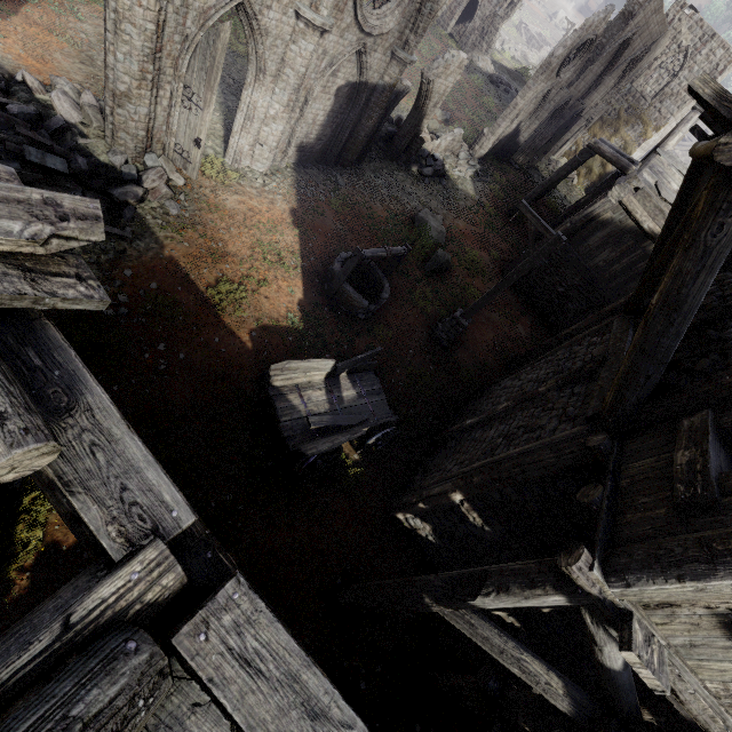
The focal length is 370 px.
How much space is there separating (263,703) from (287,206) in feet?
41.0

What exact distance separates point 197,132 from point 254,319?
5.18 metres

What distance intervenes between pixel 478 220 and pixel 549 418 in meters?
14.3

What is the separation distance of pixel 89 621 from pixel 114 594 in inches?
4.6

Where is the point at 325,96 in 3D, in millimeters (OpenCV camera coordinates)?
(-1299, -8619, 11711)

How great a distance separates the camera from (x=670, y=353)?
442 centimetres

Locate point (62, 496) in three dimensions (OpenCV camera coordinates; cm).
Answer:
(-171, 74, 206)

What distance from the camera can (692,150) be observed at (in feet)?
20.4

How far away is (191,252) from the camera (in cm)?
937

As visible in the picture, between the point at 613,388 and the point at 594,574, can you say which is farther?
the point at 613,388

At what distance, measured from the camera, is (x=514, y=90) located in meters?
34.5

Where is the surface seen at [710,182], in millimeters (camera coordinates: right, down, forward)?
(3500, -1863, 3715)

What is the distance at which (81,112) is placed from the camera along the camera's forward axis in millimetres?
8906

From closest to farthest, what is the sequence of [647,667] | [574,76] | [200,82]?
1. [647,667]
2. [200,82]
3. [574,76]

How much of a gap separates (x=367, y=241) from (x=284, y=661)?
12.8m

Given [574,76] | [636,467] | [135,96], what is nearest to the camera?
[636,467]

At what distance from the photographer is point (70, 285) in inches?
80.9

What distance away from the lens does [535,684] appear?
15.1ft

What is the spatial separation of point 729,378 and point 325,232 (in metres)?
10.8

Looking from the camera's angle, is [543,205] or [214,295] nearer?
[214,295]

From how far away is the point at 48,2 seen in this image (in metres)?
11.1

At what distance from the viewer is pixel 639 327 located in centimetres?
457
